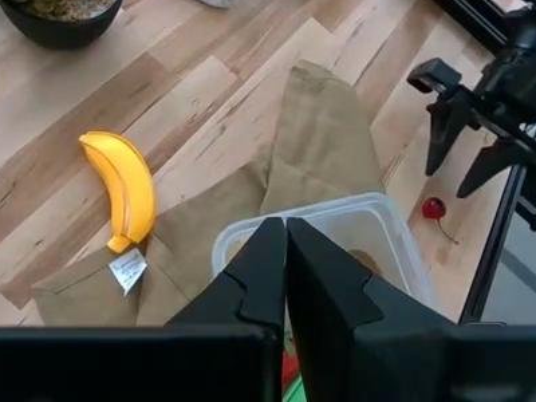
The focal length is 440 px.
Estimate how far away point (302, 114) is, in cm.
45.5
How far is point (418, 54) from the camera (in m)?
0.58
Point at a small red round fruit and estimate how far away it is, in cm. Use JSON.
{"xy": [432, 207], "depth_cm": 46.2}
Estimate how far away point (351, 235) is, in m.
0.38
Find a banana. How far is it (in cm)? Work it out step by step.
Pixel: (117, 160)
Endpoints: (108, 133), (138, 242)
Span in the image = √((138 - 108)² + (242 - 133)²) = 113 px
Physical span ≈ 8.9 cm
Distance = focal length · physical span / span in the image = 440 · 8.9 / 113 = 34.7 cm
